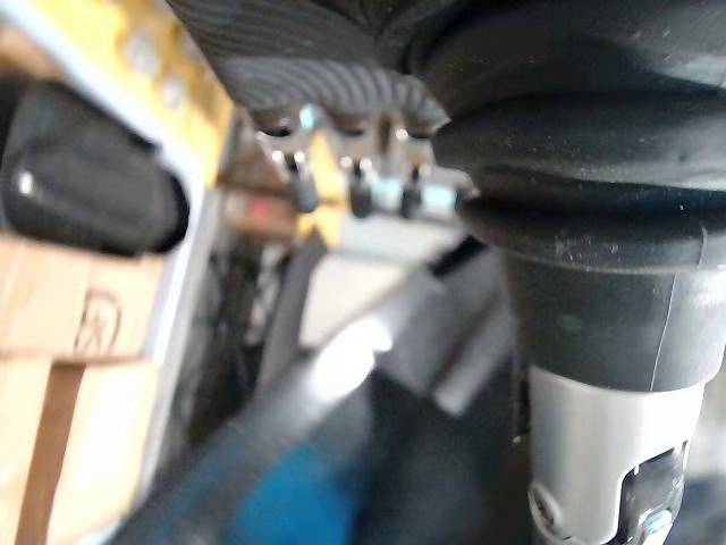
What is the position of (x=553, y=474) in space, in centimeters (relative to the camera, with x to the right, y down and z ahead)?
(3.5, 3.8, 6.9)

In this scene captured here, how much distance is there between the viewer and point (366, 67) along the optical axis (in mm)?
79

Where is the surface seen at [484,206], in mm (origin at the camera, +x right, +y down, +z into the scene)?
(20, -14, 64)

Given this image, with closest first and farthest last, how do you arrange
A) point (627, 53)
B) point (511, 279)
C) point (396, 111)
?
point (627, 53), point (511, 279), point (396, 111)

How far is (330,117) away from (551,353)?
8.9cm

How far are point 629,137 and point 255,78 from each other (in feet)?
0.257

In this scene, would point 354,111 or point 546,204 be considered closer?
point 546,204

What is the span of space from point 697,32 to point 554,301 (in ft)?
0.128

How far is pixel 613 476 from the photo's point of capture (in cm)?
6.2

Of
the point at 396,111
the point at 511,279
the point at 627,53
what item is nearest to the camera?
the point at 627,53

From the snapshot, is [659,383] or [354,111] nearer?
[659,383]

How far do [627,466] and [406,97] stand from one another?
0.093 metres

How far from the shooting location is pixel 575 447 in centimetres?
6.5

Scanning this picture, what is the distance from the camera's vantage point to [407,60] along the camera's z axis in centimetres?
6.5

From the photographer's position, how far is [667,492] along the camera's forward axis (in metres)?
0.061

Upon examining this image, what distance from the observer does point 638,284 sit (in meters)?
0.053

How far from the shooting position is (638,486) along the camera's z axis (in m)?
0.061

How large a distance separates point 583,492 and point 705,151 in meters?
0.060

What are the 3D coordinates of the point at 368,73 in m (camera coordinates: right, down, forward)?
(-0.002, -0.049, 0.081)

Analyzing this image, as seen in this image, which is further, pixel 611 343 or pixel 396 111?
pixel 396 111

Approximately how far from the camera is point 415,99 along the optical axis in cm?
9.1

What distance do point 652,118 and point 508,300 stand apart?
3.6 cm

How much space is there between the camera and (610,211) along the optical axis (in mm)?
50
